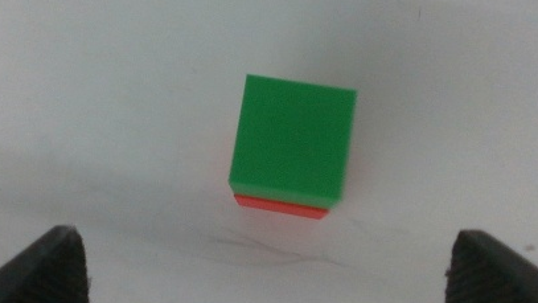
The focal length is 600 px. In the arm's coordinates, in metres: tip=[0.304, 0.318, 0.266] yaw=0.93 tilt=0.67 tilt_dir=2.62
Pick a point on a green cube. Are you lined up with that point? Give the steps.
Green cube: at (295, 122)
Going straight down, the gripper lands at: (286, 293)
Gap right in the picture ≈ 0.007 m
Gap up in the picture ≈ 0.071 m
Picture right, in the arm's axes = (cos(yaw), sin(yaw)) = (cos(0.93), sin(0.93)) = (0.598, 0.802)
Picture up, in the arm's axes = (-sin(yaw), cos(yaw)) = (-0.802, 0.598)
Move = gap right · picture right + gap up · picture up = 0.007 · (0.598, 0.802) + 0.071 · (-0.802, 0.598) = (-0.053, 0.048) m
New position = tip + move = (0.304, 0.318) + (-0.053, 0.048) = (0.251, 0.366) m
Length of the move = √((-0.053)² + 0.048²) = 0.072 m
Lined up (within 0.02 m)? 0.072 ≥ 0.02, so no
